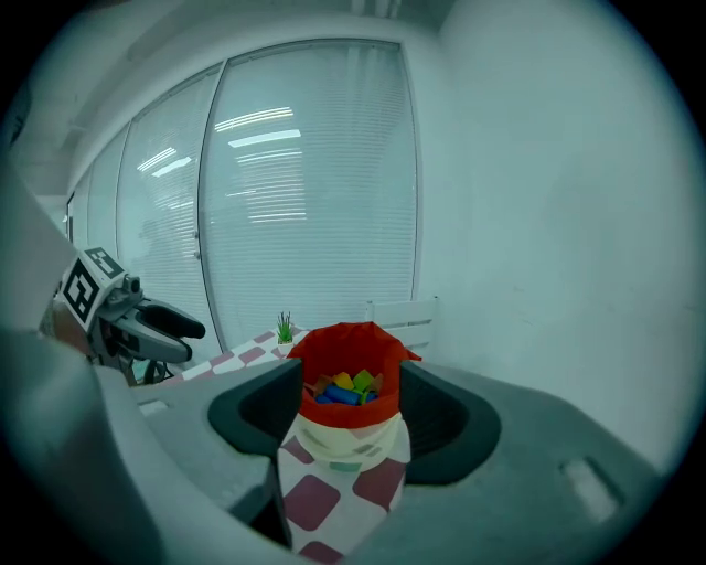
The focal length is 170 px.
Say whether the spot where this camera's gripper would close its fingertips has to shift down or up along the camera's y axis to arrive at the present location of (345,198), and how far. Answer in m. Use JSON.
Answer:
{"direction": "up", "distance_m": 0.410}

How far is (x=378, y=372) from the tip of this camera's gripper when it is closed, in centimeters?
23.0

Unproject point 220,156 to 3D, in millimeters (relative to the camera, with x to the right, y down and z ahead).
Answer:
(-656, -620, 583)

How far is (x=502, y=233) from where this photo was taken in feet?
1.700

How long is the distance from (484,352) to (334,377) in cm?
71.4

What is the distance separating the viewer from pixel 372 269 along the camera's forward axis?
756 millimetres

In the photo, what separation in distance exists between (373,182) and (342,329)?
643mm

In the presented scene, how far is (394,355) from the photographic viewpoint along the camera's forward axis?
0.797 ft

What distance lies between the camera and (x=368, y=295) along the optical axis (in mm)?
783

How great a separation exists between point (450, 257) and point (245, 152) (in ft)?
3.631

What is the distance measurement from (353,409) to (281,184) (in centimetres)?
81.3

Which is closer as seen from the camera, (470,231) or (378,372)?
(378,372)

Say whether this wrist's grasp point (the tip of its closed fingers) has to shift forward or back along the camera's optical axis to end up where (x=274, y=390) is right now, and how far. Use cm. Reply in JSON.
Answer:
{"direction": "back", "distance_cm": 4.7}

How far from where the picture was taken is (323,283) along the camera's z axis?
2.500 ft

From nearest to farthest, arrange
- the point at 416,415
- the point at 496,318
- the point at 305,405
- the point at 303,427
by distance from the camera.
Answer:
the point at 416,415
the point at 305,405
the point at 303,427
the point at 496,318

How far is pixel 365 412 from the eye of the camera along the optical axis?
14.3 centimetres

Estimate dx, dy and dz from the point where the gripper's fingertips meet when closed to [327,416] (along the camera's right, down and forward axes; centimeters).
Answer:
(-1.8, 8.7, 3.6)

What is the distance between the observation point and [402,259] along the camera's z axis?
74.8 centimetres

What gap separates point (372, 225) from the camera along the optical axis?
711mm

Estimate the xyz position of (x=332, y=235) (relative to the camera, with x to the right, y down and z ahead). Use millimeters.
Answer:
(-84, -197, 715)

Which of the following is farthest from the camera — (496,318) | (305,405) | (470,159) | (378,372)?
(470,159)

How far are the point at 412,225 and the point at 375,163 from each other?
321 millimetres

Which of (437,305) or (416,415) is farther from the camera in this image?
(437,305)

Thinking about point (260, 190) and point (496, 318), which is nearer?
point (496, 318)

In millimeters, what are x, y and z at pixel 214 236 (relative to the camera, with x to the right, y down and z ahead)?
(-681, -217, 677)

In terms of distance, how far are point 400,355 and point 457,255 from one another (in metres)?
0.710

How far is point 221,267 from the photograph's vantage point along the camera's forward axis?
2.345 ft
